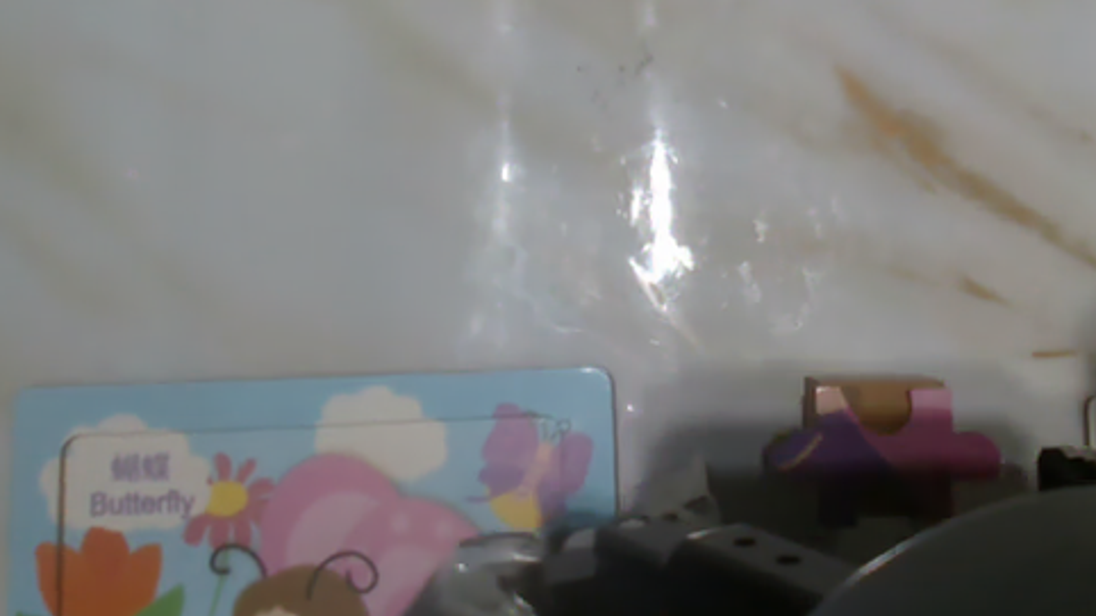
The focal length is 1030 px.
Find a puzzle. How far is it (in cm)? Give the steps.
Pixel: (246, 512)
Opposite edges: (12, 523), (615, 501)
Span in the image = sqrt((615 - 12)^2 + (523 - 501)^2) = 603 px
Actual span ≈ 14.8 cm
Depth = focal length * actual span / span in the image = 1030 * 14.8 / 603 = 25.3 cm
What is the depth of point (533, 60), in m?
0.27
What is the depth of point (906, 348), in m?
0.26
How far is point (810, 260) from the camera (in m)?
0.27
